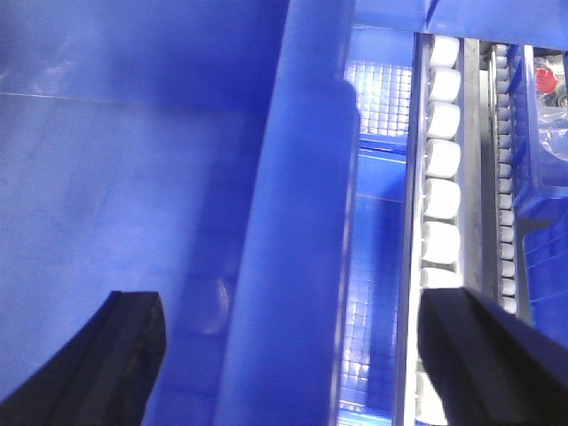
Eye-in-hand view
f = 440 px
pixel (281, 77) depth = 13 centimeters
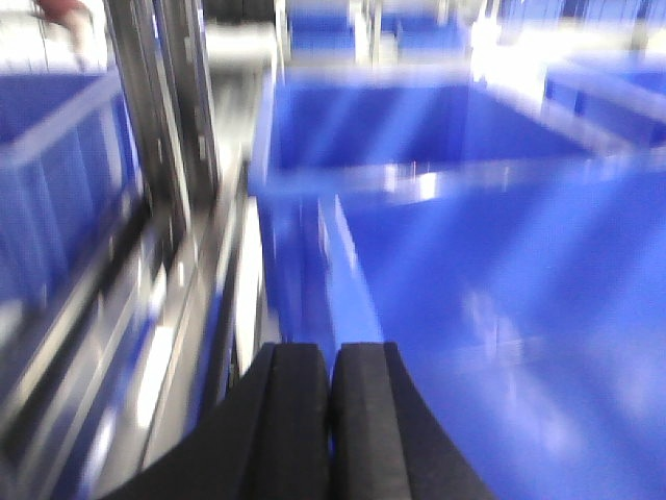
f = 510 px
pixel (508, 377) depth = 44 centimeters
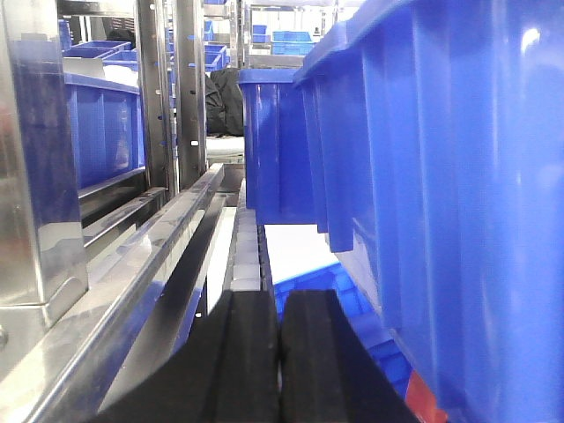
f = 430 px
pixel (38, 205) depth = 23 centimeters
